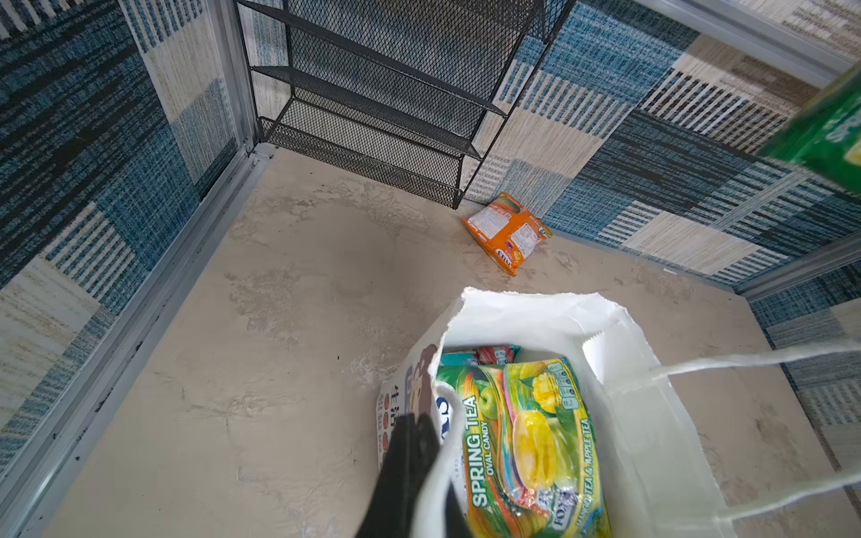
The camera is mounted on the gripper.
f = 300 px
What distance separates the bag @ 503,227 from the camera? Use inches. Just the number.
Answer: 22.6
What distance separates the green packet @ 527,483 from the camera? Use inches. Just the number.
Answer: 9.1
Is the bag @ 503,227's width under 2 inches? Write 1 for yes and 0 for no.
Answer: 0
